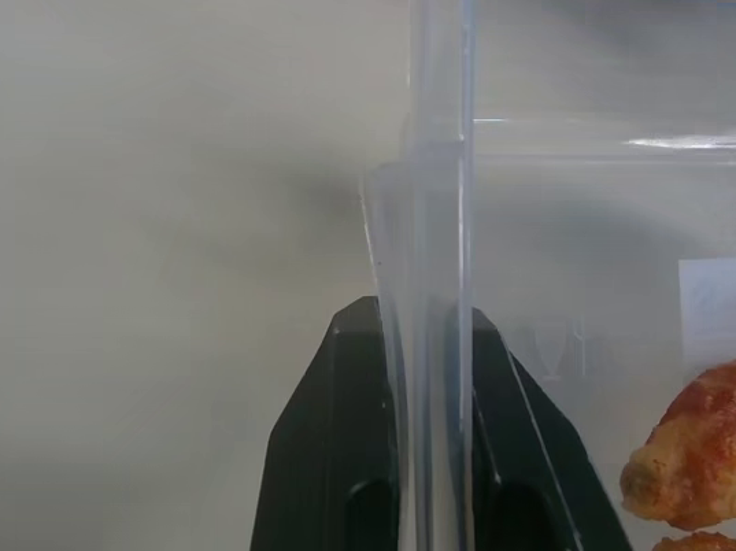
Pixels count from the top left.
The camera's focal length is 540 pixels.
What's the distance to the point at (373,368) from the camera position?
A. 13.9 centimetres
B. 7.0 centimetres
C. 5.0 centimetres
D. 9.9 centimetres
B. 7.0 centimetres

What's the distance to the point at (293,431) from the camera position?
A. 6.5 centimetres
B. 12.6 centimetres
A. 6.5 centimetres

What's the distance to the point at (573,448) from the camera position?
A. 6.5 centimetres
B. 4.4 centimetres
A. 6.5 centimetres

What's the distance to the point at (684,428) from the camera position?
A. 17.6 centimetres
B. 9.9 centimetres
B. 9.9 centimetres

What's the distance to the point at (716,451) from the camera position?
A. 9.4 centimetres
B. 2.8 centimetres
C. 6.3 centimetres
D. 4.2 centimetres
A. 9.4 centimetres

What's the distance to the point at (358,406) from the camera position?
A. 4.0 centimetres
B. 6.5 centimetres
B. 6.5 centimetres

